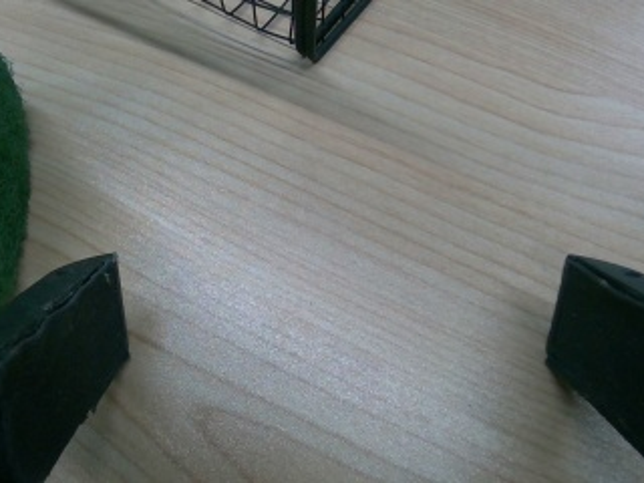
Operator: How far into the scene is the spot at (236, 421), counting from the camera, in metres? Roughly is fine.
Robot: 0.09 metres.
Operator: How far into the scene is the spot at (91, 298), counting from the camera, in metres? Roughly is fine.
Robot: 0.07 metres.
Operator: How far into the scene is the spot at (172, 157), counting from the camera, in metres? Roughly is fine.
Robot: 0.12 metres.
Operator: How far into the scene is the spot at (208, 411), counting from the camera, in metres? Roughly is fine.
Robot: 0.09 metres.
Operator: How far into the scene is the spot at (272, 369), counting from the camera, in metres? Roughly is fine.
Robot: 0.09 metres.
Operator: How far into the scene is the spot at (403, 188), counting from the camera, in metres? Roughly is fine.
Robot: 0.12 metres.
